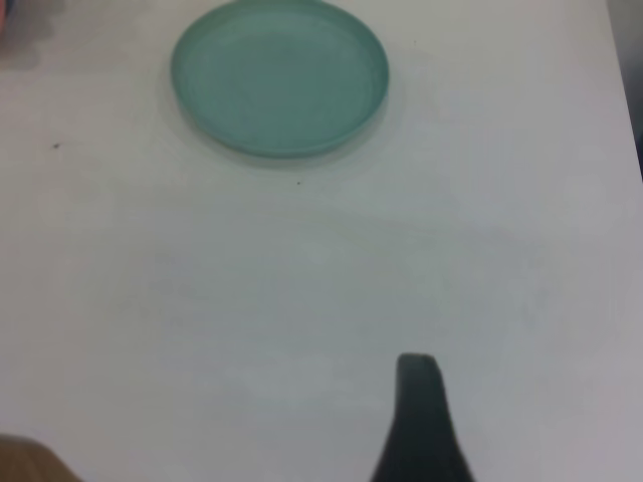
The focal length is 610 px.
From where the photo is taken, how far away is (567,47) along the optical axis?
62.8 cm

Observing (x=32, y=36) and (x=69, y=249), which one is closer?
(x=69, y=249)

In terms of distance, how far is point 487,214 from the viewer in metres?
0.52

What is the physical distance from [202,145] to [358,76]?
0.538 ft

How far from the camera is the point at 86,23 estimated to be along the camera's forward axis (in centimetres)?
61.9

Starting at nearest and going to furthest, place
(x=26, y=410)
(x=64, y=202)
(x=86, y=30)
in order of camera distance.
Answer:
(x=26, y=410), (x=64, y=202), (x=86, y=30)

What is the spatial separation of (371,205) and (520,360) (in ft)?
0.56

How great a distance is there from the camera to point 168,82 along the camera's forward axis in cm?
58.1

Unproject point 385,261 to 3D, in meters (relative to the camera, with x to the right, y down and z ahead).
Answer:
(0.055, 0.012, 0.488)

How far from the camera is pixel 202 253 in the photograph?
48.6 centimetres

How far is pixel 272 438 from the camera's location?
1.356 feet

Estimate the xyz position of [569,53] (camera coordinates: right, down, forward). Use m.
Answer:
(0.256, -0.195, 0.624)

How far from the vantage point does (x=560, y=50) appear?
2.053ft

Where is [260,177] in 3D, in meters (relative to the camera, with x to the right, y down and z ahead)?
(-0.048, -0.060, 0.528)

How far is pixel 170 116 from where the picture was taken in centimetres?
55.9

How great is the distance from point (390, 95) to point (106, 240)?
0.29 meters

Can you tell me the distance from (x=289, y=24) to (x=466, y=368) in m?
0.38

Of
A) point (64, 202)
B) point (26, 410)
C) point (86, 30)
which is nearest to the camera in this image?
point (26, 410)

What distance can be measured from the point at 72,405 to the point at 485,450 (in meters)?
0.28

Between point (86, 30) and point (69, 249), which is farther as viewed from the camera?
point (86, 30)

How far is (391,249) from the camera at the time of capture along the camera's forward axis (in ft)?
1.62

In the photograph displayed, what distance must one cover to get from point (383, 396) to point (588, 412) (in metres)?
0.14

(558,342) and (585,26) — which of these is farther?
(585,26)
